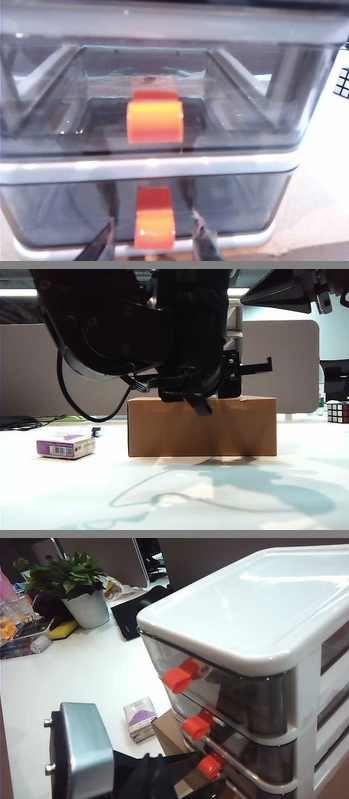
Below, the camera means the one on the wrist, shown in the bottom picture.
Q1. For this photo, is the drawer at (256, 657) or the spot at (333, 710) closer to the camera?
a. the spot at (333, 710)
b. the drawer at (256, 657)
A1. b.

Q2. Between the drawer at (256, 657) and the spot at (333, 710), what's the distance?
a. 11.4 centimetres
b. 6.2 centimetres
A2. a.

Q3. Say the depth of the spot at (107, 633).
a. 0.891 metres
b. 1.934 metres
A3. a.

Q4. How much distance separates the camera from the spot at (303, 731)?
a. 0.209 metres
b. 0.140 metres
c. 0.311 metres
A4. b.

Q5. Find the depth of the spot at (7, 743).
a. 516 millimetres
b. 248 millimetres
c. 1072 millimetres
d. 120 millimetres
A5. a.

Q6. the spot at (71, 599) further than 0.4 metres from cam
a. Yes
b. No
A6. a.

